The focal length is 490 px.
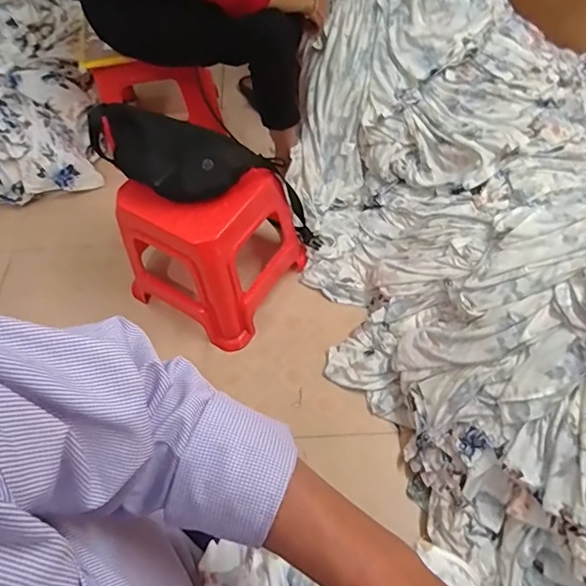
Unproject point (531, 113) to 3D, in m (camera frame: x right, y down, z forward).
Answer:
(0.531, -0.400, 1.094)

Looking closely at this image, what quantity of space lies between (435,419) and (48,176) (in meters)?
1.145

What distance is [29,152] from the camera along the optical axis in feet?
4.223

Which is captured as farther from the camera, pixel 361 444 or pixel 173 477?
pixel 361 444

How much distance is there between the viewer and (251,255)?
122.9 cm

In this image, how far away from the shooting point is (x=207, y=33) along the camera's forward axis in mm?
1113

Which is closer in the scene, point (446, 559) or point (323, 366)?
point (446, 559)

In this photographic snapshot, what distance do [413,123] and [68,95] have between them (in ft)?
3.227

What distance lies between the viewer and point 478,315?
86.6 centimetres

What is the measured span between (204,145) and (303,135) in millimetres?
451

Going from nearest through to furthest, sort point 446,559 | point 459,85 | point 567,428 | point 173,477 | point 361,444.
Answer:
point 173,477 → point 446,559 → point 567,428 → point 361,444 → point 459,85

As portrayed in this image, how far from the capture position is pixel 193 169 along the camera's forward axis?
902 millimetres

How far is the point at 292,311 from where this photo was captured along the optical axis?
1140 millimetres

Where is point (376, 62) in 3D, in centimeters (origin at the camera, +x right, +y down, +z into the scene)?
(20.5, -56.3, 119.9)

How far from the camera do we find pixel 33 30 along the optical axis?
1540 mm

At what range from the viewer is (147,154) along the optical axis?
92.2 centimetres

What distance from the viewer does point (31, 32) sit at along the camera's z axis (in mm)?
1527

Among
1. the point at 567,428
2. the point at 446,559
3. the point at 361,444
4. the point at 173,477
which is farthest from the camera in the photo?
the point at 361,444

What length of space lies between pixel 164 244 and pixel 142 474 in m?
0.672

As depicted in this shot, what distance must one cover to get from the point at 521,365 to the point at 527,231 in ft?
0.778

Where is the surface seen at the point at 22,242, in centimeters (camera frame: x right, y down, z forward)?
(-72.7, -13.7, 132.4)

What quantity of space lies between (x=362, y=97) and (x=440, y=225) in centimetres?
41.8

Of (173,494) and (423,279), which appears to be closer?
(173,494)
